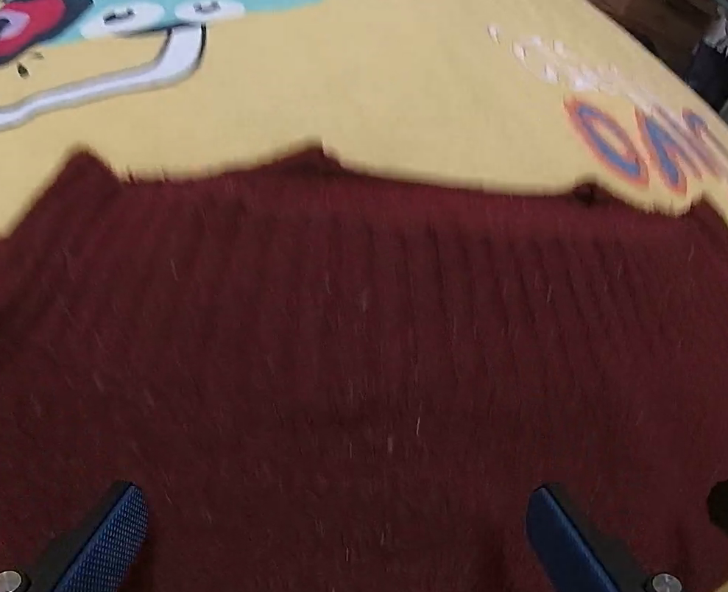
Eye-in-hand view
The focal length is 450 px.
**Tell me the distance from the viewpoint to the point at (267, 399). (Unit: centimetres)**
Approx. 15.1 centimeters

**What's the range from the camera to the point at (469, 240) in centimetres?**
Approx. 20.9 centimeters

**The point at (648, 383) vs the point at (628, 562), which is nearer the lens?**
The point at (628, 562)

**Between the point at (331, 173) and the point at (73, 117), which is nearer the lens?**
The point at (331, 173)

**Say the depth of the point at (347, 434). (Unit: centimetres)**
Approx. 14.9 centimeters

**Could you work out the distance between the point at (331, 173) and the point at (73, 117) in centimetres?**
Approx. 19.2 centimeters

